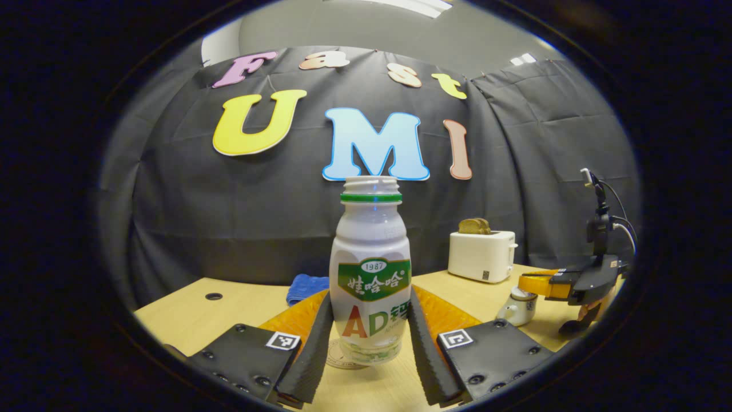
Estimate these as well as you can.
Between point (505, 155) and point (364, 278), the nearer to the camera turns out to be point (364, 278).
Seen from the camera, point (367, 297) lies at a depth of 99 millimetres.
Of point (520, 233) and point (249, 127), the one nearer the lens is point (249, 127).
